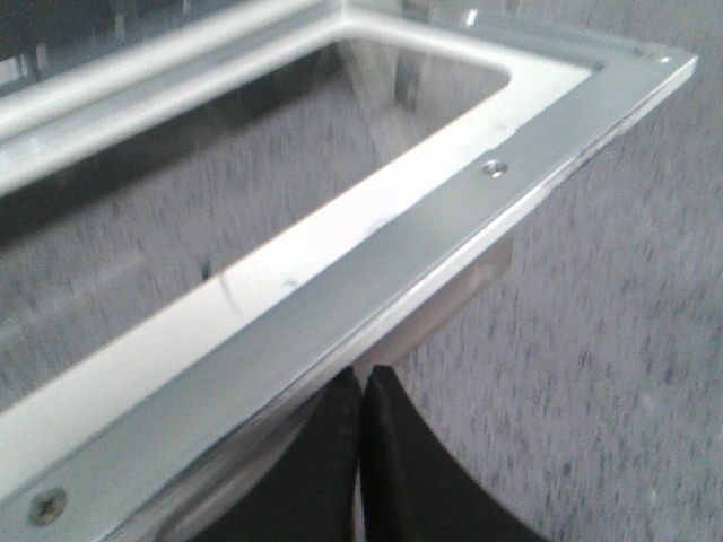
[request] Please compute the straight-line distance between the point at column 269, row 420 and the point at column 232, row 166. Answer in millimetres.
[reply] 169mm
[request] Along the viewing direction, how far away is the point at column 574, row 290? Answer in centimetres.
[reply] 23.0cm
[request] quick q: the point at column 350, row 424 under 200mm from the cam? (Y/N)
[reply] Y
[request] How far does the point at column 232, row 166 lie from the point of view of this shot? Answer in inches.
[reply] 9.8in
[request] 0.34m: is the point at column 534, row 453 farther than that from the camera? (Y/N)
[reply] N
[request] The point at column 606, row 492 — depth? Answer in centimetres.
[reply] 18.7cm
